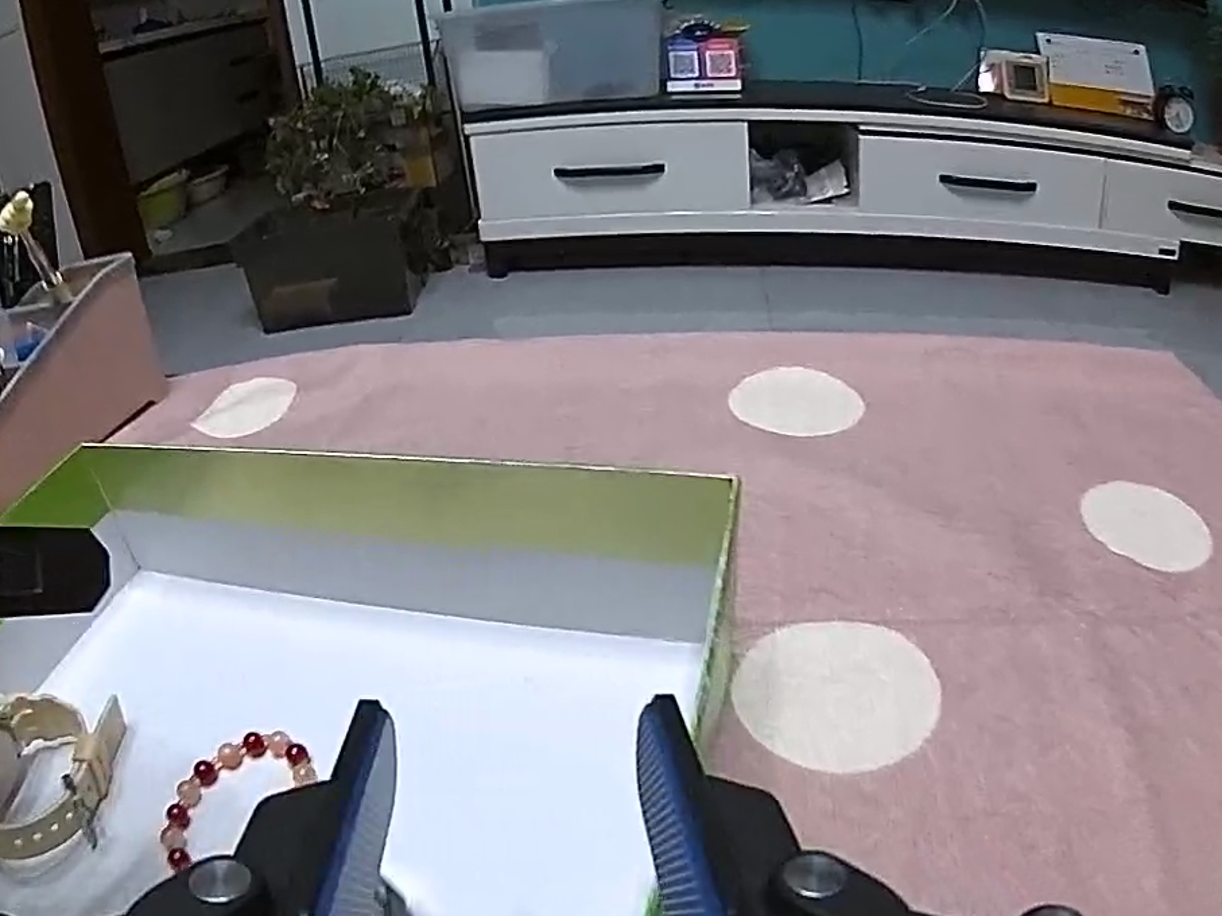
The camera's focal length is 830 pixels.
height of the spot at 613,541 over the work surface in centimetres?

Measured up from the work surface, the spot at 613,541 is at 4.7 cm.

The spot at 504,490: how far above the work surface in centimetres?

Measured up from the work surface, the spot at 504,490 is at 6.4 cm.

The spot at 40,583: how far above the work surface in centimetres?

The spot at 40,583 is 12.5 cm above the work surface.

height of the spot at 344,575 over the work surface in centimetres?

Relative to the work surface, the height of the spot at 344,575 is 1.9 cm.

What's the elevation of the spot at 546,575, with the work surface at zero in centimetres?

Relative to the work surface, the height of the spot at 546,575 is 2.9 cm.

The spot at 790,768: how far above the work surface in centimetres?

The spot at 790,768 is 0.0 cm above the work surface.

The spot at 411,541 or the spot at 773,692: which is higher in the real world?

The one that's higher is the spot at 411,541.

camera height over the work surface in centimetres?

The camera is 21.5 cm above the work surface.

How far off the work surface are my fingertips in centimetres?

The fingertips are 11.1 cm off the work surface.

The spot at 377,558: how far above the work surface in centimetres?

Relative to the work surface, the height of the spot at 377,558 is 2.9 cm.

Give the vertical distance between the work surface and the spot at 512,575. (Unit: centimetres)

The spot at 512,575 is 2.8 cm above the work surface.

